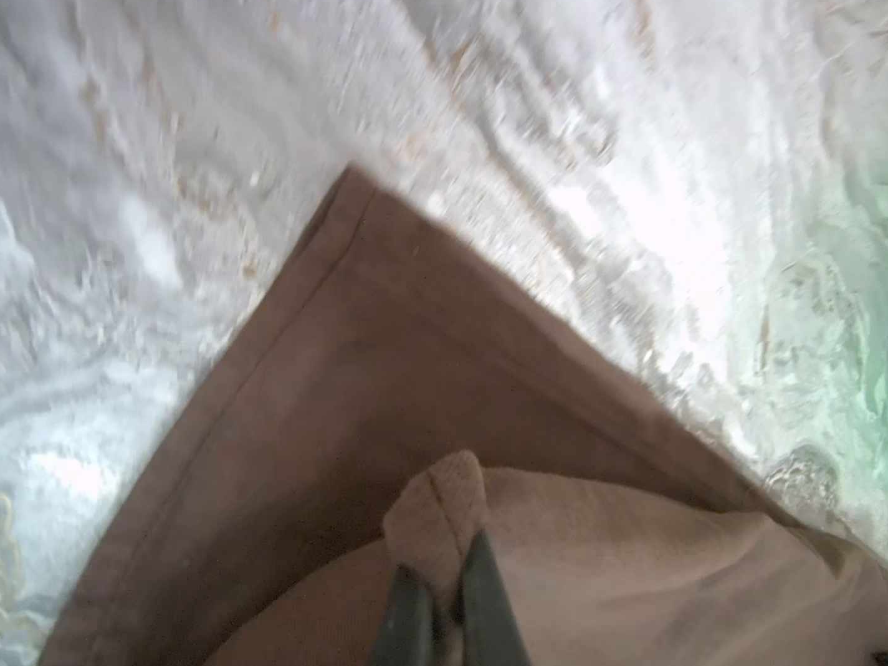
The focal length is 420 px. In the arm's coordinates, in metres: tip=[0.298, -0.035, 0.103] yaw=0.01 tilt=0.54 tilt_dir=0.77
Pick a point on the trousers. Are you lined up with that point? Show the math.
Trousers: pixel (376, 375)
Where the gripper would land: (347, 410)
Gap right in the picture ≈ 0.013 m
Gap up in the picture ≈ 0.013 m
Picture right, in the arm's axes = (cos(yaw), sin(yaw)) = (cos(0.01), sin(0.01)) = (1.000, 0.010)
Picture up, in the arm's axes = (-sin(yaw), cos(yaw)) = (-0.010, 1.000)
Move = gap right × picture right + gap up × picture up = 0.013 × (1.000, 0.010) + 0.013 × (-0.010, 1.000) = (0.013, 0.013) m
Target = tip + move = (0.298, -0.035) + (0.013, 0.013) = (0.311, -0.022) m
Distance to move = √(0.013² + 0.013²) = 0.018 m
Lined up (within 0.02 m)? 0.018 < 0.02, so yes
